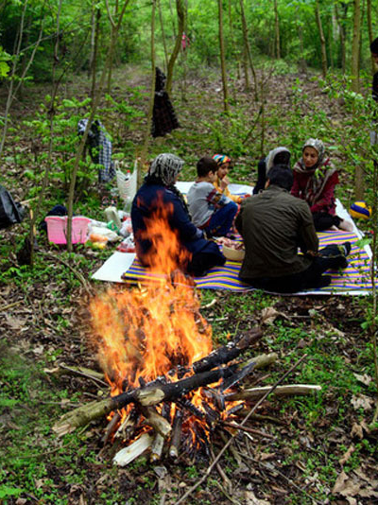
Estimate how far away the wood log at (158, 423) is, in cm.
339.3
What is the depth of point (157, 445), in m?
3.34
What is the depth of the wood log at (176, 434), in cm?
337.6
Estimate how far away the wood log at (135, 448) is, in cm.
335.0
